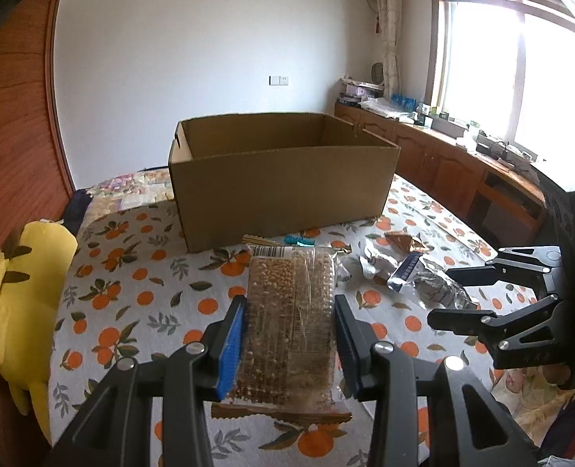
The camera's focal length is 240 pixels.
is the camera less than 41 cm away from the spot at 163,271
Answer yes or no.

Yes

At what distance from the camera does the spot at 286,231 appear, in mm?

325 mm

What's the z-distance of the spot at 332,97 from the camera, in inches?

79.4 in

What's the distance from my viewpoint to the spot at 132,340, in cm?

18.4 cm

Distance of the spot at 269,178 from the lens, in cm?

26.3 cm

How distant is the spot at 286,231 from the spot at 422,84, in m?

2.028 m

